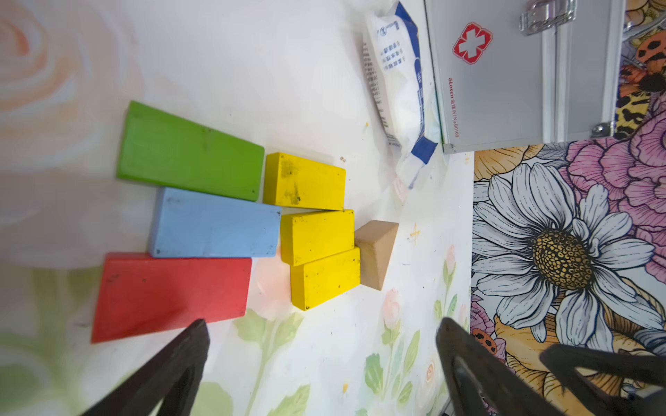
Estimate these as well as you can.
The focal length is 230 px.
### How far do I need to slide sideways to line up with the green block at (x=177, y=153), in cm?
7 centimeters left

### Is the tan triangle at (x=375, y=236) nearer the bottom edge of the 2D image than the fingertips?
no

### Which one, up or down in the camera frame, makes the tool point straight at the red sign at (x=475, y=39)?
up

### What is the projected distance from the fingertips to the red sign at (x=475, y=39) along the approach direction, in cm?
about 26 centimeters

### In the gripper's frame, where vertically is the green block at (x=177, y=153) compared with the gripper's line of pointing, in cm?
6 centimeters up

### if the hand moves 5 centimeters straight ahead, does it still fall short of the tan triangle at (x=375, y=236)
yes

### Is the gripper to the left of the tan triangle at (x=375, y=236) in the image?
yes

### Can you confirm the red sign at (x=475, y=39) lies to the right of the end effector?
yes

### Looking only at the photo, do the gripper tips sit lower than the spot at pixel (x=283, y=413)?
no

